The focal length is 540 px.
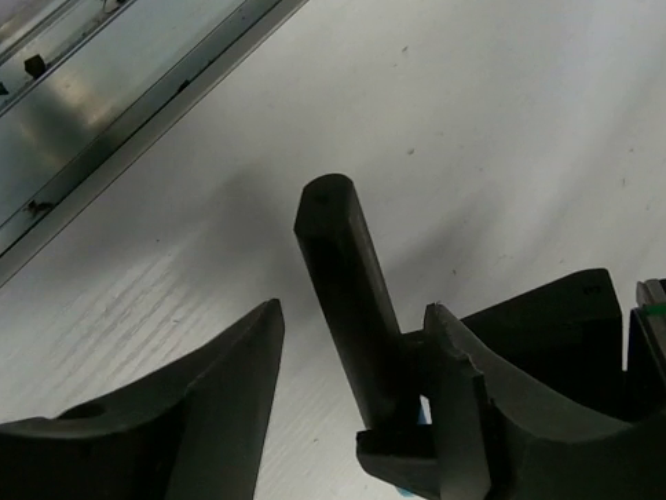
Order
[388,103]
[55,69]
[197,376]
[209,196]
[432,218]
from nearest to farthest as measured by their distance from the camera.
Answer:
[197,376]
[55,69]
[209,196]
[388,103]
[432,218]

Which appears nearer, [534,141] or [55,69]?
[55,69]

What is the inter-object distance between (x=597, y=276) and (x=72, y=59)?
0.160m

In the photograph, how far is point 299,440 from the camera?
22.1cm

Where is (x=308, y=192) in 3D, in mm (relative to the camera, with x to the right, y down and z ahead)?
(-5, -12, 117)

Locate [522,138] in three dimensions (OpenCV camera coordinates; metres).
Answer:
(0.088, -0.052, 0.245)

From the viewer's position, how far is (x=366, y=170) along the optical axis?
20.0 cm

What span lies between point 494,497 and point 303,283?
13.9cm

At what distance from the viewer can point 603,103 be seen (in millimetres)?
275

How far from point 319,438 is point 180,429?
16.2 centimetres

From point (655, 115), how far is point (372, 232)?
218 millimetres

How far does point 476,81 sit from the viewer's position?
0.218 m

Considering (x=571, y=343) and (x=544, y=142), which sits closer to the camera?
(x=571, y=343)

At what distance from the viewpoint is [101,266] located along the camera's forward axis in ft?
0.516

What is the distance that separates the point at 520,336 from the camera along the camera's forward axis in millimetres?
155

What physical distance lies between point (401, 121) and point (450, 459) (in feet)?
0.443

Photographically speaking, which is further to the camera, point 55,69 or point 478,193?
point 478,193

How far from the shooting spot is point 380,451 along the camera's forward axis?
5.44 inches

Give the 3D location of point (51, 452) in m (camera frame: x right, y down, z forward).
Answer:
(-0.024, 0.017, 0.047)

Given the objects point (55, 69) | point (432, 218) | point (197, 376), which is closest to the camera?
point (197, 376)

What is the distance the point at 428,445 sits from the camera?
134 millimetres

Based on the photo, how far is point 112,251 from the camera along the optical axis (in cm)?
15.8

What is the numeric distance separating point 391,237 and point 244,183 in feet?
0.227
